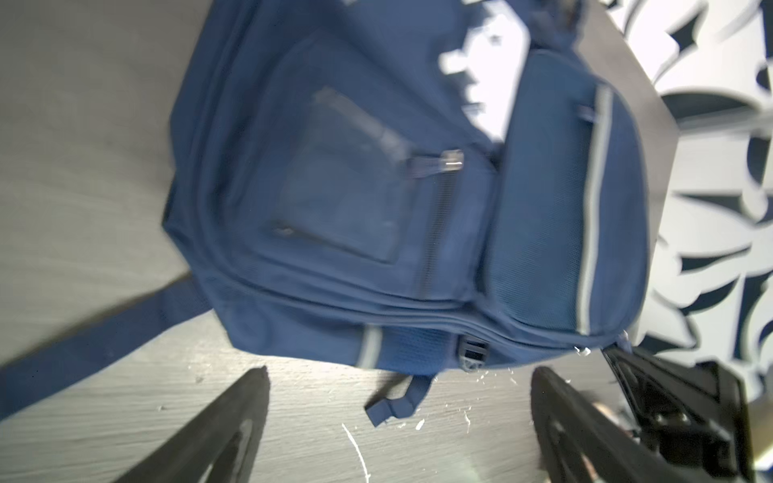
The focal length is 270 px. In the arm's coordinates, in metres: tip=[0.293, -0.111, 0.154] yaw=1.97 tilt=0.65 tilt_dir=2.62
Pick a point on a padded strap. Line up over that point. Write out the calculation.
Padded strap: pixel (81, 347)
Where the gripper would land: (317, 306)
Error right in the image ≈ -0.123 m
Error up in the image ≈ -0.018 m
Image right, in the arm's axes = (cos(yaw), sin(yaw)) = (cos(1.97), sin(1.97)) = (-0.389, 0.921)
Image up, in the arm's axes = (-sin(yaw), cos(yaw)) = (-0.921, -0.389)
Move = error right × image right + error up × image up = -0.123 × (-0.389, 0.921) + (-0.018) × (-0.921, -0.389) = (0.064, -0.106) m
Target = tip + move = (0.293, -0.111) + (0.064, -0.106) = (0.357, -0.217) m
Distance to move = √(0.064² + (-0.106)²) = 0.124 m
Lined up to begin with (within 0.02 m)? 0.124 ≥ 0.02, so no
